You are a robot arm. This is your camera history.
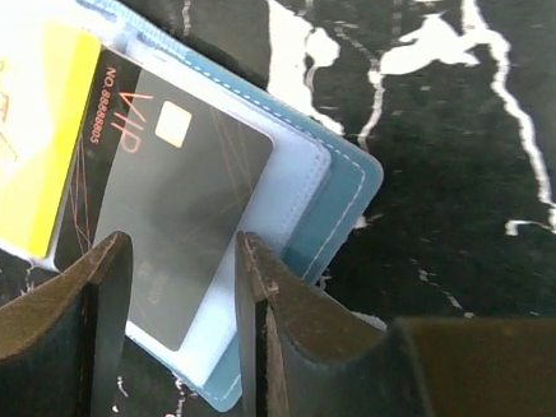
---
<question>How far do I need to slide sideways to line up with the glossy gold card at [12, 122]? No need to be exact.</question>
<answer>5 cm left</answer>
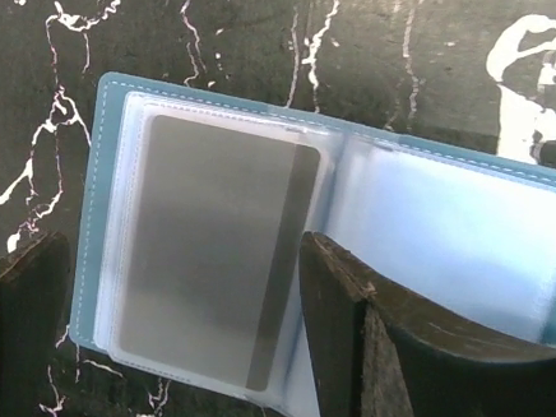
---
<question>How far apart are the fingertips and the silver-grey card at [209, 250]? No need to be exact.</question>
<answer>about 3 cm</answer>
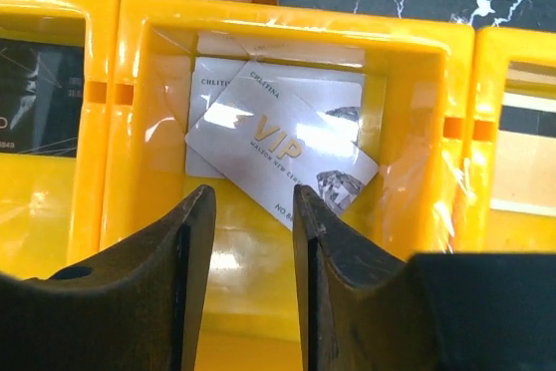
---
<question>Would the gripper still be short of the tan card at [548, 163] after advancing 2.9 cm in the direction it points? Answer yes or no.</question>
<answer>yes</answer>
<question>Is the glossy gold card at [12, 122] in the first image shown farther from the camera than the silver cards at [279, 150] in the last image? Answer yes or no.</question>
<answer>no</answer>
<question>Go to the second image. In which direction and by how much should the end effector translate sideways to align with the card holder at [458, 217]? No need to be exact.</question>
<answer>8 cm right</answer>
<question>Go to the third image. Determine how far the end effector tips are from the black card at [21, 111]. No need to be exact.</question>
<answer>about 14 cm</answer>
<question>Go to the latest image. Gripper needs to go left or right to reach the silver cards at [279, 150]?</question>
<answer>right</answer>
